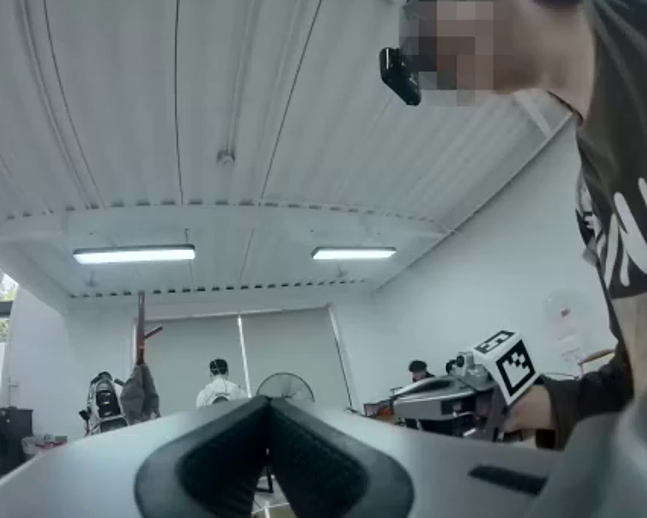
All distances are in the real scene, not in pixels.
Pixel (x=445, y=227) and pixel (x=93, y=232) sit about 4.6 m from each other.
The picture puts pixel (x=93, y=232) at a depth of 1.6 m.
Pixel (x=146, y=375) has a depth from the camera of 0.6 m.
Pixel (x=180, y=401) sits 2.6 m from the camera.
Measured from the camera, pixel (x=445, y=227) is 3.5 m away.
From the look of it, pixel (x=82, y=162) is 1.1 m from the camera.
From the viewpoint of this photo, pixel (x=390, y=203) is 2.9 m away.
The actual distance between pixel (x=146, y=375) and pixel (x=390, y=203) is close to 2.9 m.
